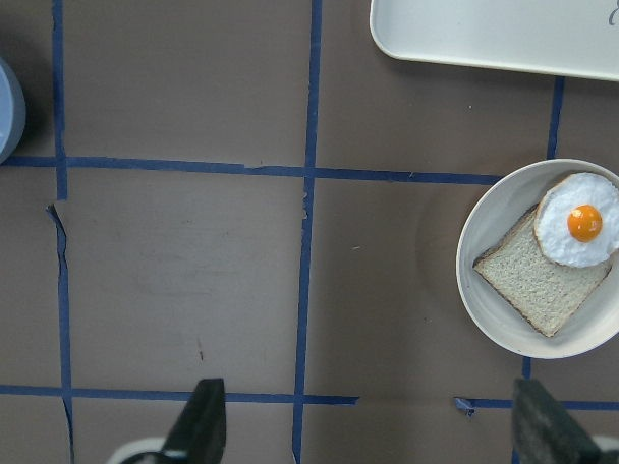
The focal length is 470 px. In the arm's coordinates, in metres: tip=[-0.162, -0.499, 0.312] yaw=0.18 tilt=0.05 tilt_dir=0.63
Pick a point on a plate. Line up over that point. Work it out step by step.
Plate: pixel (489, 312)
Where the gripper would land: (329, 249)
Offset right in the picture ≈ 0.161 m
Offset up in the picture ≈ -0.069 m
Picture right, in the arm's axes = (cos(yaw), sin(yaw)) = (cos(0.18), sin(0.18)) = (0.984, 0.179)
Picture up, in the arm's axes = (-sin(yaw), cos(yaw)) = (-0.179, 0.984)
Move = offset right × picture right + offset up × picture up = 0.161 × (0.984, 0.179) + (-0.069) × (-0.179, 0.984) = (0.171, -0.039) m
Goal = tip + move = (-0.162, -0.499) + (0.171, -0.039) = (0.009, -0.538) m
Length of the move = √(0.171² + (-0.039)²) = 0.175 m
Already lined up (within 0.02 m)? 0.175 ≥ 0.02, so no
